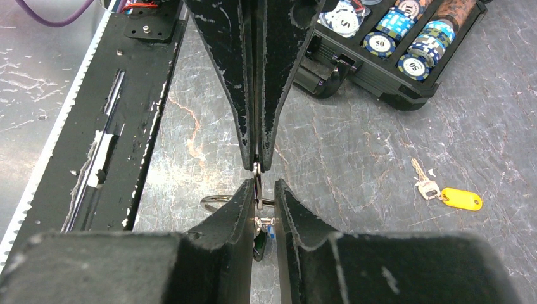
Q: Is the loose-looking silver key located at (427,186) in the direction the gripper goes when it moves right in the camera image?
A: yes
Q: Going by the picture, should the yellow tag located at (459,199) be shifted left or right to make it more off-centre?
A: right
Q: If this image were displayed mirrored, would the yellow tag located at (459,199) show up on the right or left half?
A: left
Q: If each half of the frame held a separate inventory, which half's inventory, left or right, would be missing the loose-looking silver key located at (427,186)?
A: left
